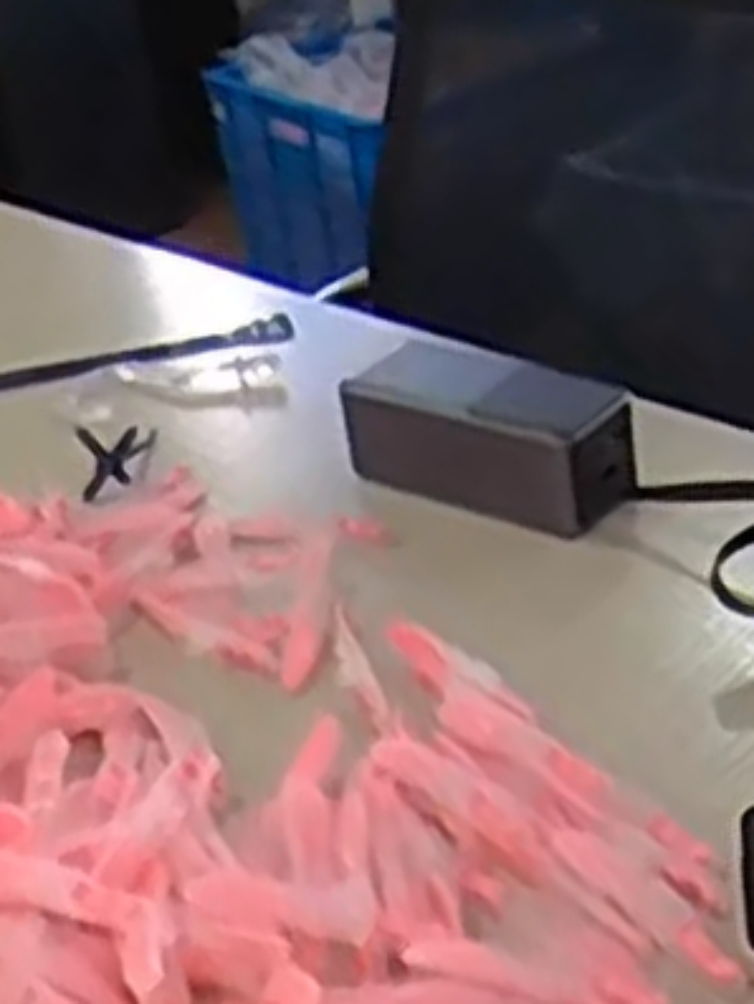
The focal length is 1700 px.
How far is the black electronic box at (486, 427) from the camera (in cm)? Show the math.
Edges: (339, 390), (636, 475)
Actual size: about 13.3 cm
Size in the image = sqrt((636 - 339)^2 + (475 - 390)^2) = 309 px
Distance = focal length * actual size / size in the image = 1700 * 13.3 / 309 = 73.2 cm
